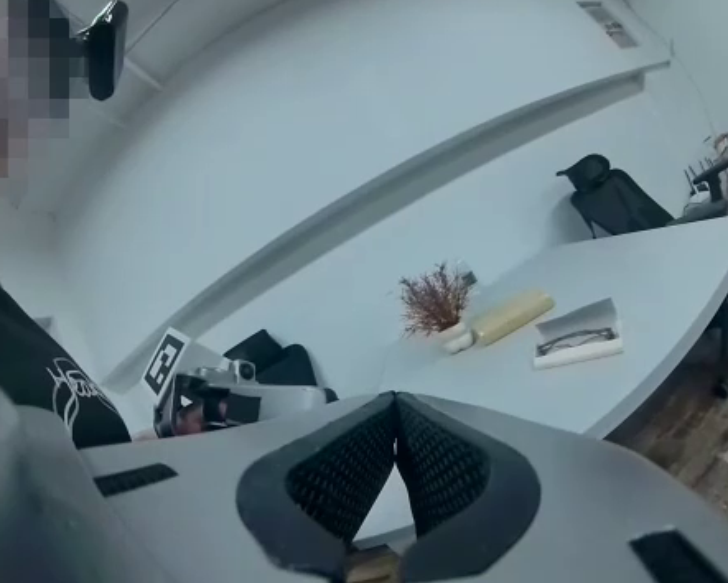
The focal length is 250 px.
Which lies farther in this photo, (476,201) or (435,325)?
(476,201)

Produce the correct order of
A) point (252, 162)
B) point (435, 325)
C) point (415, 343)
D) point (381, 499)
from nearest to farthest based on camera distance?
1. point (381, 499)
2. point (435, 325)
3. point (415, 343)
4. point (252, 162)

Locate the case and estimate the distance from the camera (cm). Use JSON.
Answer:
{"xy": [580, 335], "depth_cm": 34.4}

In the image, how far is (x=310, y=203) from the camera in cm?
111.6

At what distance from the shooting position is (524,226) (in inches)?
44.49

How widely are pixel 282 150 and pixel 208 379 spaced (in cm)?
123.3

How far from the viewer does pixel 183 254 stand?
1.23 metres

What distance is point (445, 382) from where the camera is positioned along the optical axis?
1.903 ft

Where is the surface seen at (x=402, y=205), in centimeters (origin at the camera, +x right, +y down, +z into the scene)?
(19.1, -43.9, 120.3)

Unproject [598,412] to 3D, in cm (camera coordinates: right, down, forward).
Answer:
(29.5, 16.5, 22.3)

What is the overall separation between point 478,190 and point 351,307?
90.2 centimetres

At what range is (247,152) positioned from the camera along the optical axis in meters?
1.15

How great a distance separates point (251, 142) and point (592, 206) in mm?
1702

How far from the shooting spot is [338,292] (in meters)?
1.27

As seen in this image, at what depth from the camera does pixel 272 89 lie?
110.9 centimetres

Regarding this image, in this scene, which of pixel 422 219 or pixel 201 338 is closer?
pixel 422 219

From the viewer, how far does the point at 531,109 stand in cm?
100.7

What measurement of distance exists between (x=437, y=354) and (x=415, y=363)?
0.280 feet
